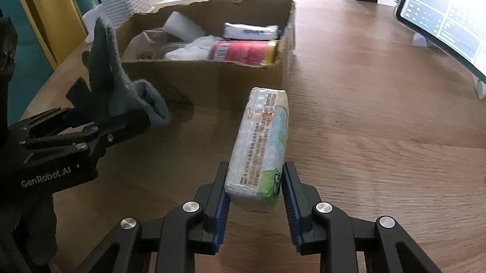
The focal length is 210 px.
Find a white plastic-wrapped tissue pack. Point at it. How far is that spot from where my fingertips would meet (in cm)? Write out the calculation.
Where the fingertips would meet: at (259, 170), depth ≈ 12.9 cm
White plastic-wrapped tissue pack: at (261, 145), depth ≈ 10.0 cm
Ahead = object depth - fingertip depth = 10.0 - 12.9 = -2.9 cm
Right of the fingertips ≈ 0.1 cm
Down from the fingertips ≈ -2.1 cm
Distance = √(ahead² + right² + down²) = √((-2.9)² + 0.1² + (-2.1)²) = 3.6 cm
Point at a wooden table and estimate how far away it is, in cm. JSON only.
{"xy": [380, 127], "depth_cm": 17.6}
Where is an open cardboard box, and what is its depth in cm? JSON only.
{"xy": [208, 79], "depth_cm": 17.7}
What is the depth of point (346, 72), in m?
0.227
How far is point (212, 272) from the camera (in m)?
0.118
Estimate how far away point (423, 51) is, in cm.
24.0
